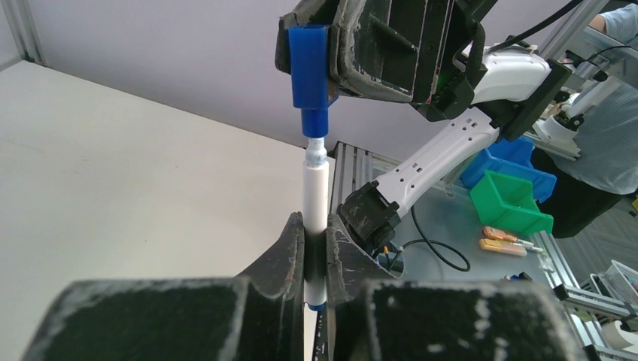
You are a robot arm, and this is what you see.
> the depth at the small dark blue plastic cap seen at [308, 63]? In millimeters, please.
around 92 mm
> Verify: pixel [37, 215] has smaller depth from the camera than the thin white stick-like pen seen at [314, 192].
no
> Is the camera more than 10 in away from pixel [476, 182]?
yes
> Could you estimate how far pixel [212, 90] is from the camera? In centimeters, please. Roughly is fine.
around 75 cm
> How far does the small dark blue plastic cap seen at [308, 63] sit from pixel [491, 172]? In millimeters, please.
around 808 mm
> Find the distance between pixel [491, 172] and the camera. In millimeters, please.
around 783 mm
